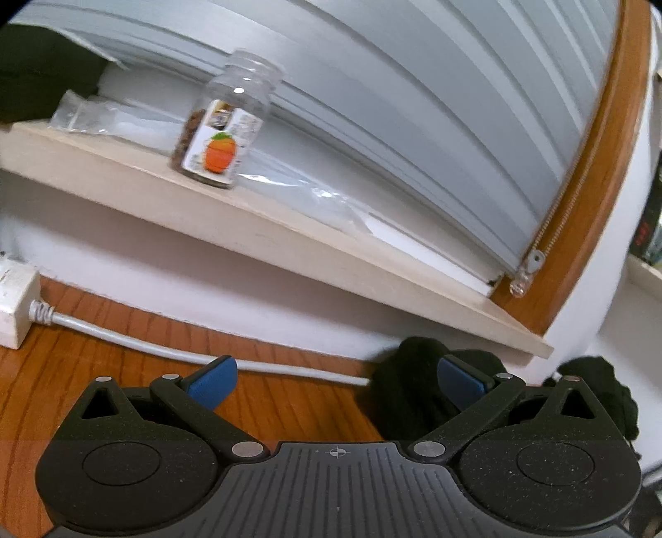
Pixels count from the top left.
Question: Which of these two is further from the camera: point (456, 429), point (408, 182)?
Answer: point (408, 182)

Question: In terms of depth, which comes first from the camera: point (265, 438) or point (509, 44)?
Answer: point (265, 438)

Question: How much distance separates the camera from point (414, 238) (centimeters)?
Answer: 39.3

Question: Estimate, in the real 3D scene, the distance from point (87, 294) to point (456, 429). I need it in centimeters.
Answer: 25.4

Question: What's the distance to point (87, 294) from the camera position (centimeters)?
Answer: 18.0

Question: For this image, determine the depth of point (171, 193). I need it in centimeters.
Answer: 15.4

